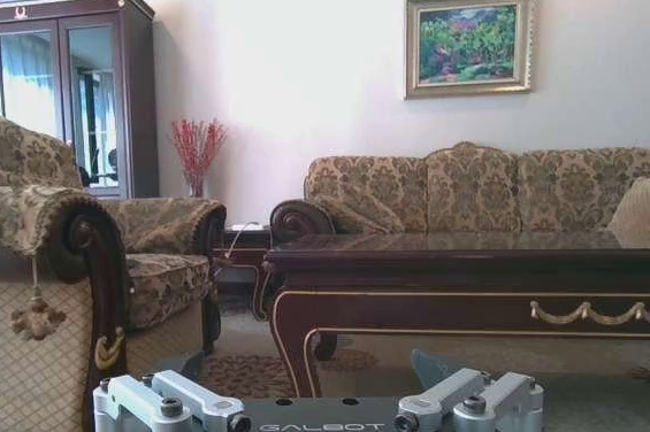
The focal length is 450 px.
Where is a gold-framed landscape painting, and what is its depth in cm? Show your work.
Location: (468, 43)
Opposite edges: (407, 46), (533, 39)
Apparent span = sqrt((533 - 407)**2 + (46 - 39)**2) = 126 px
Actual span ~ 77.2 cm
Depth = focal length * actual span / apparent span = 450 * 77.2 / 126 = 275.7 cm
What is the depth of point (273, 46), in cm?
311.6
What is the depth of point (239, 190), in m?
3.243
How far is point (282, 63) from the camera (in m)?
3.116
